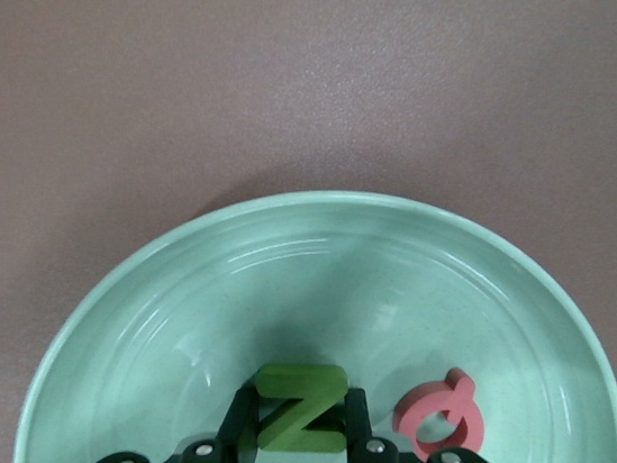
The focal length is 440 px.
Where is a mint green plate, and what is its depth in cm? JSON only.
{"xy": [391, 290], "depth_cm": 15.3}
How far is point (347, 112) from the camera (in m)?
0.15
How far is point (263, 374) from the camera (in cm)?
15.0
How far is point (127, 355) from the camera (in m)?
0.15
